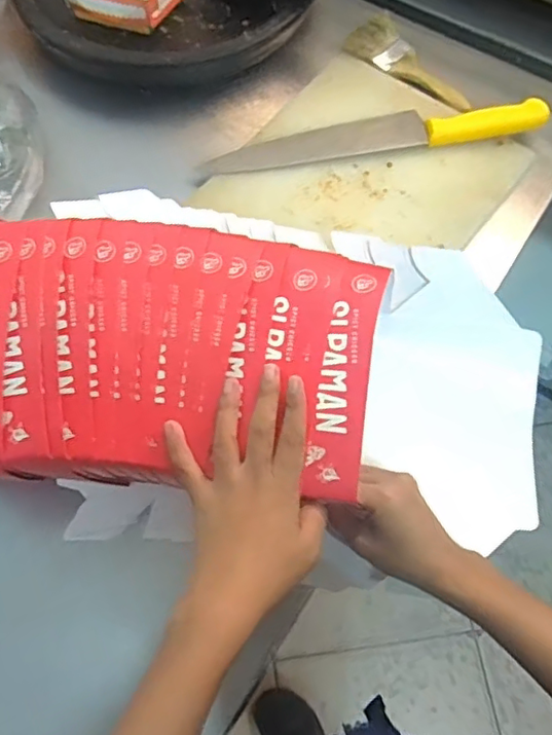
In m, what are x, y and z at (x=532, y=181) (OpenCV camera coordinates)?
(0.268, -0.194, 0.651)

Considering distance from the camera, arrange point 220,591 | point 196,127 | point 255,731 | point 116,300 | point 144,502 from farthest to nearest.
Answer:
point 255,731 → point 196,127 → point 144,502 → point 116,300 → point 220,591

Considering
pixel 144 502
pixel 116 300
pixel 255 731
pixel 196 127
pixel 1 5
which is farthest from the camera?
pixel 255 731

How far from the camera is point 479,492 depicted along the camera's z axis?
509mm

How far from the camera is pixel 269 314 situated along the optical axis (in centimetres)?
42.2

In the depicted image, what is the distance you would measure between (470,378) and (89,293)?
313 mm

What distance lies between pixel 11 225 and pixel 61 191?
0.813 feet

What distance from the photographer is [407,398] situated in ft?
1.764

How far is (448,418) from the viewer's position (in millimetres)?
527

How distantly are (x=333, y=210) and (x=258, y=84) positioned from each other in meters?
0.213

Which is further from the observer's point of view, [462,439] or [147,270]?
[462,439]

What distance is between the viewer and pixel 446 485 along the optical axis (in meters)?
0.518

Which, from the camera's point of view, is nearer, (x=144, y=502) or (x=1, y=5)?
(x=144, y=502)

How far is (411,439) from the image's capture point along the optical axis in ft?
1.752

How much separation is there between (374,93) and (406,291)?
29.3 centimetres

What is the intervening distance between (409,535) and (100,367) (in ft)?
0.780

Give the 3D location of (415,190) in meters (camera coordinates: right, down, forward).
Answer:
(0.142, -0.180, 0.635)

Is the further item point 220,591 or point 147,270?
point 147,270

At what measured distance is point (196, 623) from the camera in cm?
34.3

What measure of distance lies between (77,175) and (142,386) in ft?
1.198

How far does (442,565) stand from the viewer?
433mm

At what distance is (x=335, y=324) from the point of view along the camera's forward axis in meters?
0.411

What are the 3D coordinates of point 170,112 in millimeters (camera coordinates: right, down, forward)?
(-124, -298, 722)
